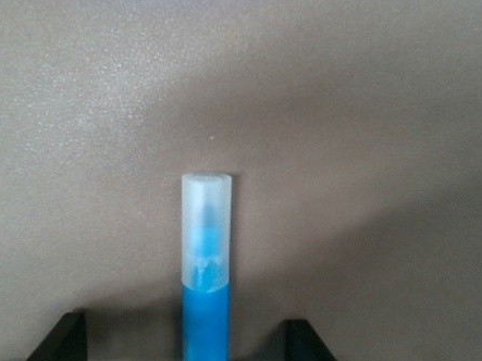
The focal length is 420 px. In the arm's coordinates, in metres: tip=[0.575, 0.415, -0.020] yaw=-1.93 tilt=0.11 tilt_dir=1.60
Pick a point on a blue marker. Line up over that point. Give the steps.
Blue marker: pixel (207, 328)
Where the gripper would land: (190, 331)
Gap right in the picture ~ 0.010 m
Gap up in the picture ~ 0.014 m
Picture right, in the arm's axes = (cos(yaw), sin(yaw)) = (cos(-1.93), sin(-1.93)) = (-0.352, -0.936)
Picture up, in the arm's axes = (-sin(yaw), cos(yaw)) = (0.936, -0.352)
Move = gap right * picture right + gap up * picture up = 0.010 * (-0.352, -0.936) + 0.014 * (0.936, -0.352) = (0.010, -0.014) m
Goal = tip + move = (0.575, 0.415) + (0.010, -0.014) = (0.585, 0.401) m
Distance to move = sqrt(0.010**2 + (-0.014)**2) = 0.017 m
Lined up to begin with (within 0.02 m)? 0.017 < 0.02, so yes
